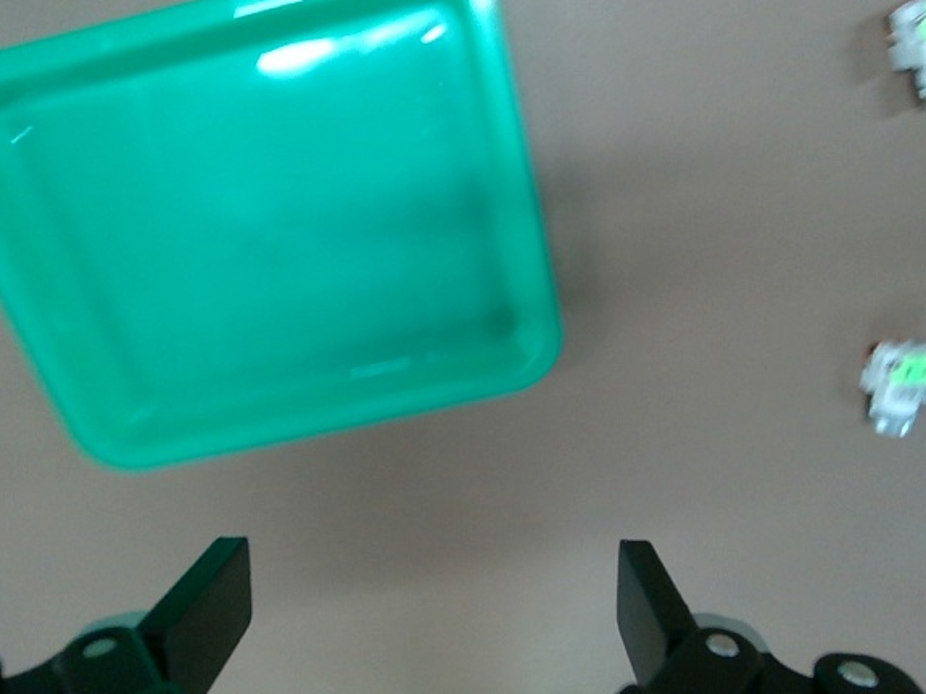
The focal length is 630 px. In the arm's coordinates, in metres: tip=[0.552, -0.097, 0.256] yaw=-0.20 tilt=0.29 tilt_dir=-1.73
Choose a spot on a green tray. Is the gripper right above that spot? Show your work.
Green tray: pixel (250, 214)
Where the gripper would land: (451, 262)
Offset right in the image ≈ -0.128 m
Offset up in the image ≈ 0.035 m
Image right, in the arm's axes = (cos(yaw), sin(yaw)) = (cos(-0.20), sin(-0.20)) = (0.980, -0.199)
Image up, in the arm's axes = (-sin(yaw), cos(yaw)) = (0.199, 0.980)
Move = offset right · image right + offset up · image up = -0.128 · (0.980, -0.199) + 0.035 · (0.199, 0.980) = (-0.118, 0.060) m
Goal = tip + move = (0.552, -0.097) + (-0.118, 0.060) = (0.434, -0.037) m
Distance to move = √((-0.118)² + 0.060²) = 0.132 m
Lined up (within 0.02 m)? 0.132 ≥ 0.02, so no
